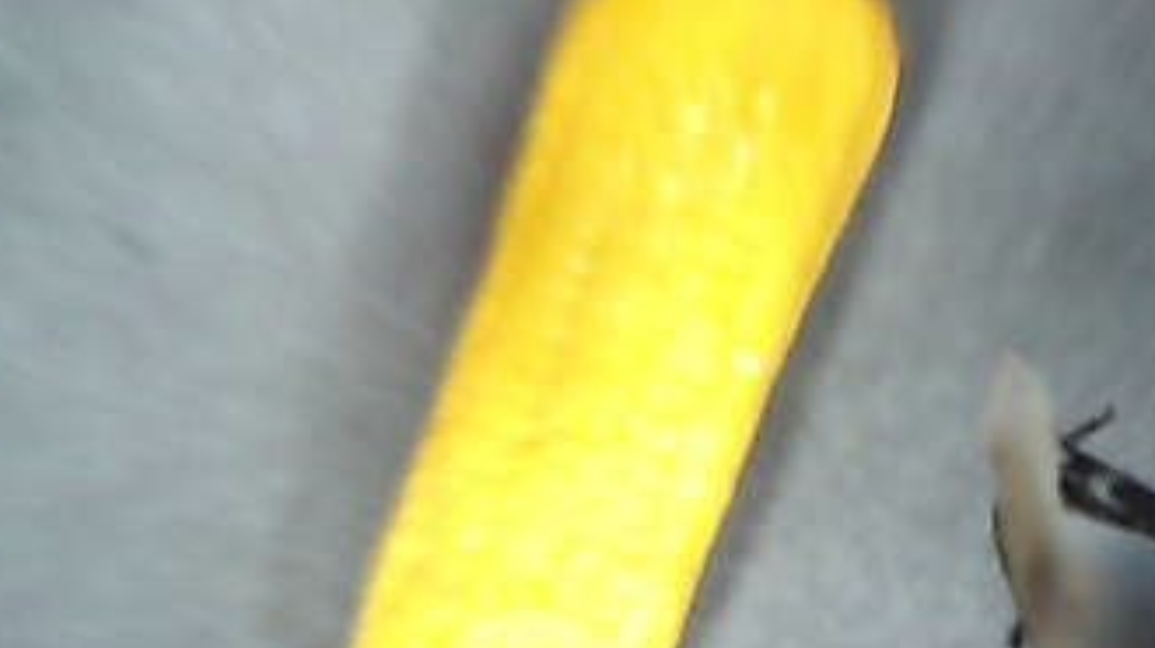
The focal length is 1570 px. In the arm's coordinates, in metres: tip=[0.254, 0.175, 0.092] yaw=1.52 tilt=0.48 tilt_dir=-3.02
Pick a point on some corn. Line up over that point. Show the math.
Corn: pixel (624, 390)
Where the gripper would land: (518, 414)
Gap right in the picture: about 0.014 m
Gap up in the picture: about 0.004 m
Picture right, in the arm's axes = (cos(yaw), sin(yaw)) = (cos(1.52), sin(1.52)) = (0.051, 0.999)
Picture up, in the arm's axes = (-sin(yaw), cos(yaw)) = (-0.999, 0.051)
Move = gap right * picture right + gap up * picture up = 0.014 * (0.051, 0.999) + 0.004 * (-0.999, 0.051) = (-0.003, 0.014) m
New position = tip + move = (0.254, 0.175) + (-0.003, 0.014) = (0.251, 0.189) m
Distance to move = sqrt((-0.003)^2 + 0.014^2) = 0.014 m
Lined up before the move (within 0.02 m)? 0.014 < 0.02, so yes
